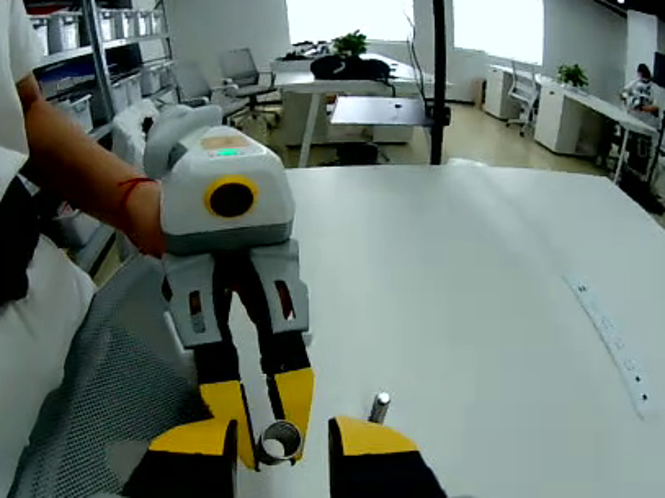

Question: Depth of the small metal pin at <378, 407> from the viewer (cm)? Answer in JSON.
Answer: {"value_cm": 30.6}

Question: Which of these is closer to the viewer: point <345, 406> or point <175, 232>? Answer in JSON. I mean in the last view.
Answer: {"value": "point <175, 232>"}

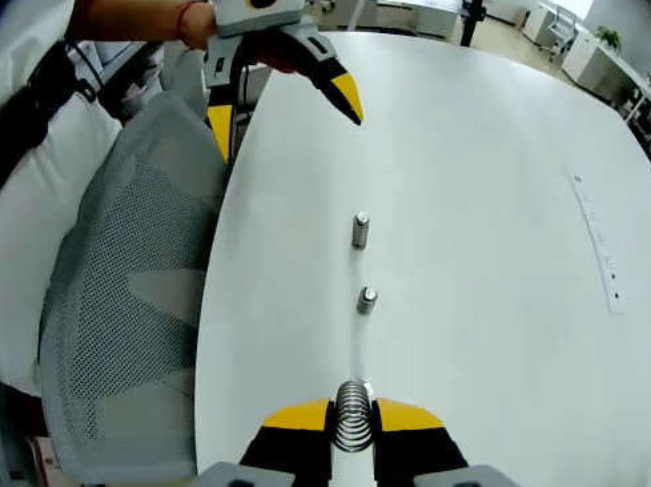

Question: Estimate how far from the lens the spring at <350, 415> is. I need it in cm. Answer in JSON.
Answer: {"value_cm": 9.6}

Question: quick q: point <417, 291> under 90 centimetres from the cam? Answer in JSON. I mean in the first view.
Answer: {"value": true}

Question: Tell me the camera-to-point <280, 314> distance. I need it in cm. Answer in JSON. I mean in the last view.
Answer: {"value_cm": 28.6}

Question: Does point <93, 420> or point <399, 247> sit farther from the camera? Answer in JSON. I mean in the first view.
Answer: {"value": "point <399, 247>"}

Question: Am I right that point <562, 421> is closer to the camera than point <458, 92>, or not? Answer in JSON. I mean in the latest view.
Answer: {"value": true}

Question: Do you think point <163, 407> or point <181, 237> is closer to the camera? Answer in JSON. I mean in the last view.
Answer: {"value": "point <163, 407>"}

